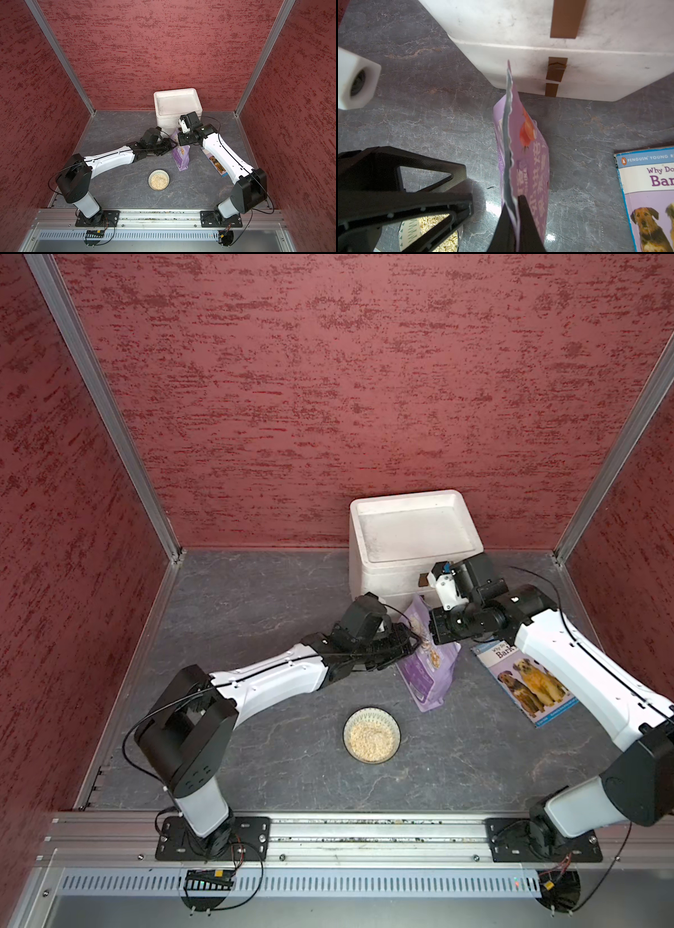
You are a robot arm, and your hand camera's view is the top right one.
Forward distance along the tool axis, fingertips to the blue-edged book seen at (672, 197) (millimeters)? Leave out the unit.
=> 94
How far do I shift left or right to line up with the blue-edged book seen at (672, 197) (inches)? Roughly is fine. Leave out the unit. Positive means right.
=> +10
